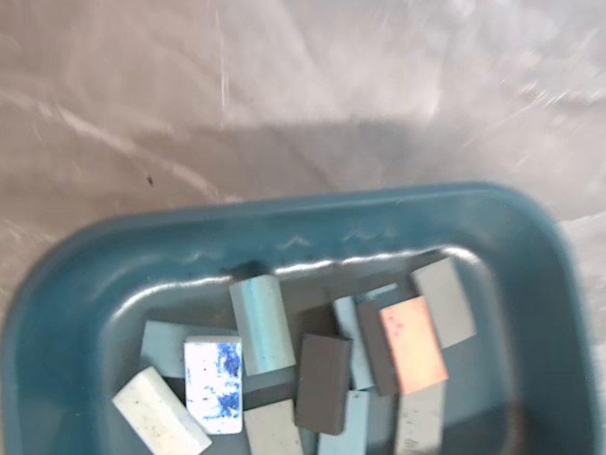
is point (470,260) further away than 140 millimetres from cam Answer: Yes.
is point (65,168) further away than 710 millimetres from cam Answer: No.
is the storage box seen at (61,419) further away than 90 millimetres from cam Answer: Yes.
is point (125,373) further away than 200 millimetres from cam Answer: Yes.
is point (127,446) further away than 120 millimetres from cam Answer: Yes.
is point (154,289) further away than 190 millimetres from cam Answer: Yes.
